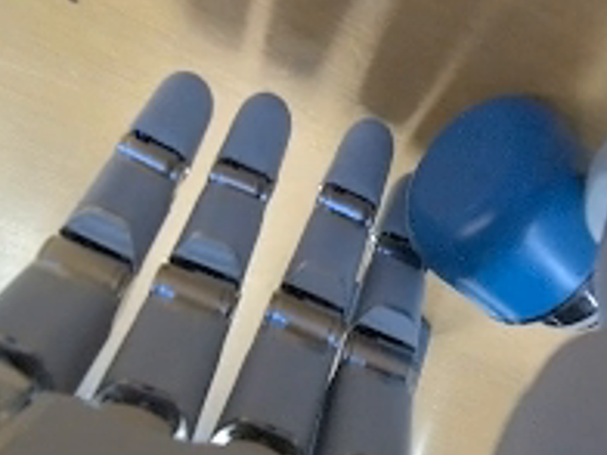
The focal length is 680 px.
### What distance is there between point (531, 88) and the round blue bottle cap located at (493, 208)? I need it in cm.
Approximately 3.2 cm.

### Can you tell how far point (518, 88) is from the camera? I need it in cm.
Approximately 15.5 cm.

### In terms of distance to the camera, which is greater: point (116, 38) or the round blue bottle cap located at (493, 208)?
Point (116, 38).

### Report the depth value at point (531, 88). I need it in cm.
Approximately 15.3 cm.

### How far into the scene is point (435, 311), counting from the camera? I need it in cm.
Approximately 30.1 cm.

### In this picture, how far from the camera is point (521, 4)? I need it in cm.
Approximately 13.4 cm.

